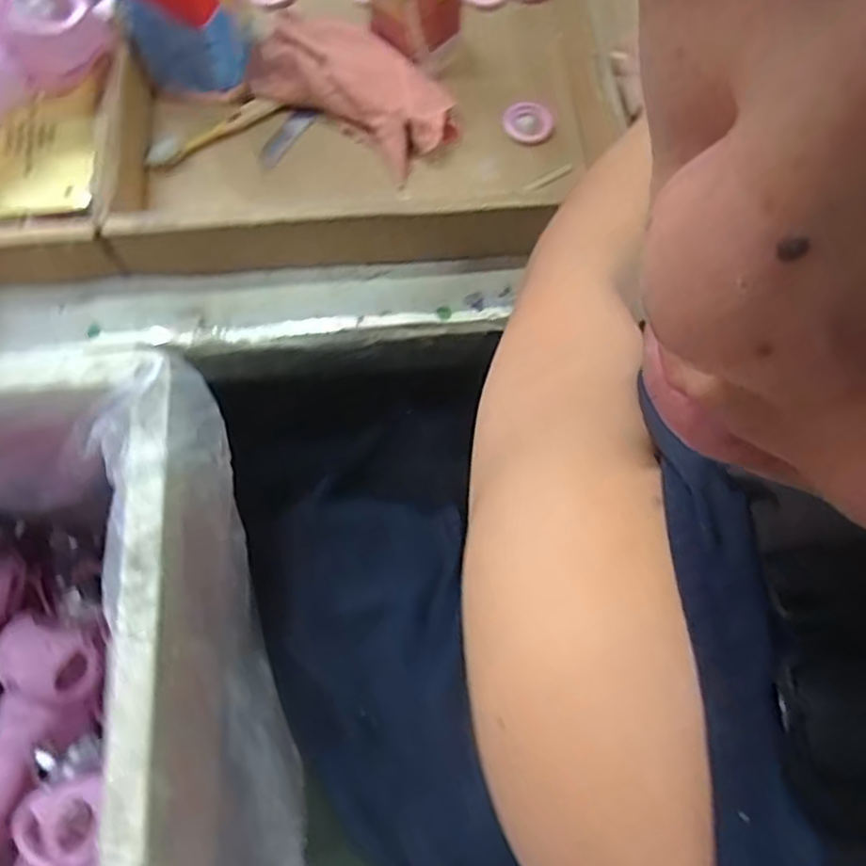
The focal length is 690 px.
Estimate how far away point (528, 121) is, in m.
0.521
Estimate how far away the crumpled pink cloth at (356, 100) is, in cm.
52.8
